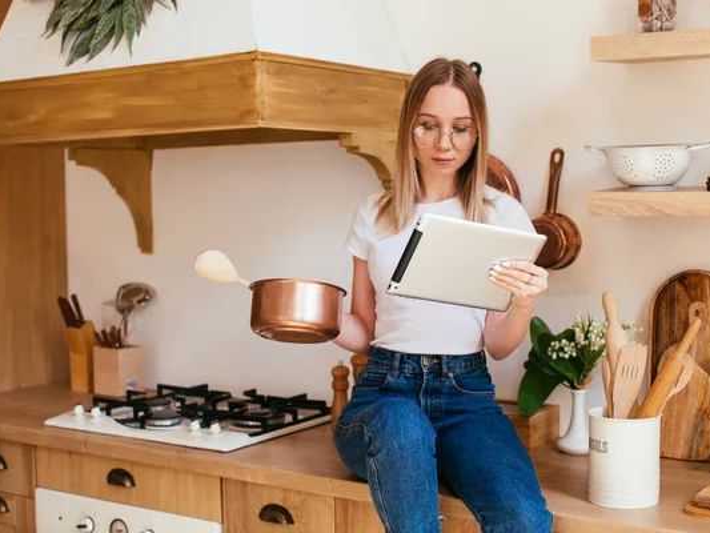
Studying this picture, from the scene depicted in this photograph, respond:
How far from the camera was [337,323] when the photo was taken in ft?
6.67

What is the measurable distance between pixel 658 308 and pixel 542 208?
348 millimetres

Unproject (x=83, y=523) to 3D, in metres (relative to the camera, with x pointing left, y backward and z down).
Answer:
(0.64, -2.56, 0.60)

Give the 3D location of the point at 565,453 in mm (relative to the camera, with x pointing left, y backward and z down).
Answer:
(-447, -2288, 398)

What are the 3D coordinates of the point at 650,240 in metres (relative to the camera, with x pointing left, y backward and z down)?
(-0.63, -2.30, -0.06)

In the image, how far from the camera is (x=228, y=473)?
2.28 metres

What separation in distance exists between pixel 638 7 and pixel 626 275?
574 millimetres

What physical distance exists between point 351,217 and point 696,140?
891 mm

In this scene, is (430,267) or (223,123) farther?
(223,123)

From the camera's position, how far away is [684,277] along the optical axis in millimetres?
2247

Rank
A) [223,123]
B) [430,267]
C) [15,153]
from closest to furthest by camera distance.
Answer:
[430,267], [223,123], [15,153]

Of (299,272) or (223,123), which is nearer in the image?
(223,123)

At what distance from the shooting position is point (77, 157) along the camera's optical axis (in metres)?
2.92

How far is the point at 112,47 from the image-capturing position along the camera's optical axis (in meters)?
2.45

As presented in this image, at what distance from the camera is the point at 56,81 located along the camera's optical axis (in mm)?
2524

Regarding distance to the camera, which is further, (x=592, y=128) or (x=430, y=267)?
(x=592, y=128)

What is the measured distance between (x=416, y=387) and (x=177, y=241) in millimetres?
1196

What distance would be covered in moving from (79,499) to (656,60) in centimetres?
164

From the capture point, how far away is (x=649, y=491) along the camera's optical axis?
1.90m

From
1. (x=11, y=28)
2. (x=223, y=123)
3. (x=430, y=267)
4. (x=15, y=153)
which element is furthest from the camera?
(x=15, y=153)

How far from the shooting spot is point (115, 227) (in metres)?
3.24

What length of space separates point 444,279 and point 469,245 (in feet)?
0.29

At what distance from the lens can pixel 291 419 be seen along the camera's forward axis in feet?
8.69
